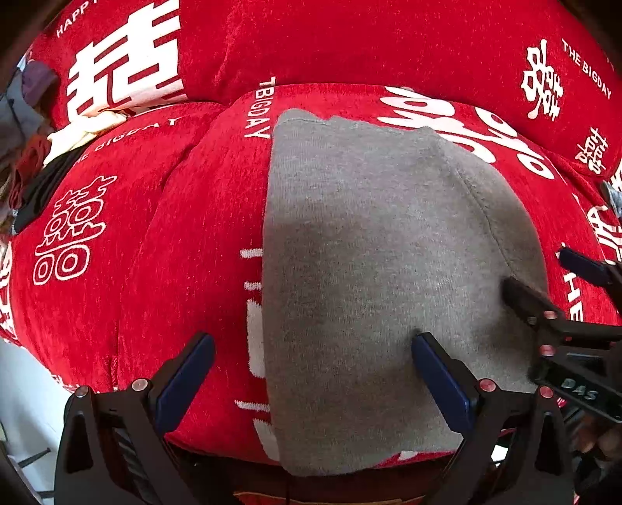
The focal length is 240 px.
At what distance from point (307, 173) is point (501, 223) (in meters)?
0.148

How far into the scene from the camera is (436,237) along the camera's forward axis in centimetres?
13.2

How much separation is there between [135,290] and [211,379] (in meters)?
0.117

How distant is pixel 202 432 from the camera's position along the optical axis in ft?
0.444

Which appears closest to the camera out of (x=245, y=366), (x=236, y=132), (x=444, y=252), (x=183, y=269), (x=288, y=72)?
(x=444, y=252)

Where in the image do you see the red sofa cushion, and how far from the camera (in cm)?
(155, 252), 19.4 cm

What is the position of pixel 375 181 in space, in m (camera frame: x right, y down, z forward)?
(0.043, -0.056, 0.152)

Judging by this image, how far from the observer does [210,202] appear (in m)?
0.206

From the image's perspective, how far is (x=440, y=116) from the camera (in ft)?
0.966

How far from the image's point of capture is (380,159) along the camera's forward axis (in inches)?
6.71

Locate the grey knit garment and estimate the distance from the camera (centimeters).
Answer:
(373, 272), 11.9 centimeters

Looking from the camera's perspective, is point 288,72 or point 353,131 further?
point 288,72

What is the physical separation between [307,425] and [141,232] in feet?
0.833

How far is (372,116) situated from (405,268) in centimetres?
25.9

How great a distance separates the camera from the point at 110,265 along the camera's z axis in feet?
0.628

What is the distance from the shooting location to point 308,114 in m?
0.197

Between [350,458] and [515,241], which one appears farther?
[515,241]

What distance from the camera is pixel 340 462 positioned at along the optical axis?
0.285 feet

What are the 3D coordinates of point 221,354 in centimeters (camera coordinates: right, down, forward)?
(-6.4, 6.3, 15.2)
